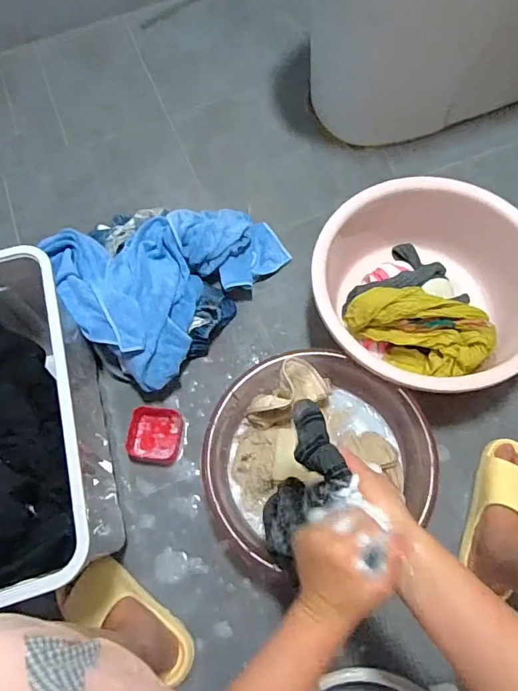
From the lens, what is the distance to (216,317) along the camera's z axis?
0.88 m

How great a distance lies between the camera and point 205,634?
72.6 cm

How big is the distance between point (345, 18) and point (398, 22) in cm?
10.6

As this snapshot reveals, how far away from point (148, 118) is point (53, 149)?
227mm

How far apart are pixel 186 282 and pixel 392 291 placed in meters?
0.37

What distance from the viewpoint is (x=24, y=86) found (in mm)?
1156

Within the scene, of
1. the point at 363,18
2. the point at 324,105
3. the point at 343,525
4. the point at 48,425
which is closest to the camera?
the point at 343,525

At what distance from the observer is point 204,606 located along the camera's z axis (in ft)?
2.44

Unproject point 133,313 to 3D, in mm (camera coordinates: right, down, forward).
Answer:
(-204, -53, 781)

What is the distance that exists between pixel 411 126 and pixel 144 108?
24.07 inches

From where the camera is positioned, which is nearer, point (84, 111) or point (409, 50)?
point (409, 50)

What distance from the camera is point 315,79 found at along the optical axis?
1.04 meters

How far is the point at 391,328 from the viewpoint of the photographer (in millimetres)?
834

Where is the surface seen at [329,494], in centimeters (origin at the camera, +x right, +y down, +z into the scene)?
(6.9, 14.6, 46.9)

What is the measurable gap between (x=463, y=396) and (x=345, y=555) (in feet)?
1.74

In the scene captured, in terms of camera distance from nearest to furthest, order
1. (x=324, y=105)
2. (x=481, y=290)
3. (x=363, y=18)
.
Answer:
(x=481, y=290) → (x=363, y=18) → (x=324, y=105)

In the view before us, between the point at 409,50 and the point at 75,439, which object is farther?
the point at 409,50

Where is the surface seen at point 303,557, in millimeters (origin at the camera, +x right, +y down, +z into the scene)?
(40, 191, 432)

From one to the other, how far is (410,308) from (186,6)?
99.4 cm

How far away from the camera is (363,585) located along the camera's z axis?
39.0cm

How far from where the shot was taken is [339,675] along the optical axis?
0.62 metres

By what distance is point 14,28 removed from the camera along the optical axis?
3.716 feet

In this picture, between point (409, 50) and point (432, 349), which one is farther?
point (409, 50)
